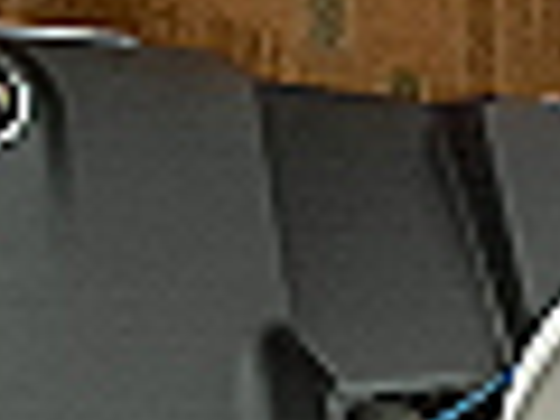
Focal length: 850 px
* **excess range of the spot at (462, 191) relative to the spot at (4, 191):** 166 millimeters
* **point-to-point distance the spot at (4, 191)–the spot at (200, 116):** 124 millimeters
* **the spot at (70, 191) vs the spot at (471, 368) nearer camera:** the spot at (70, 191)
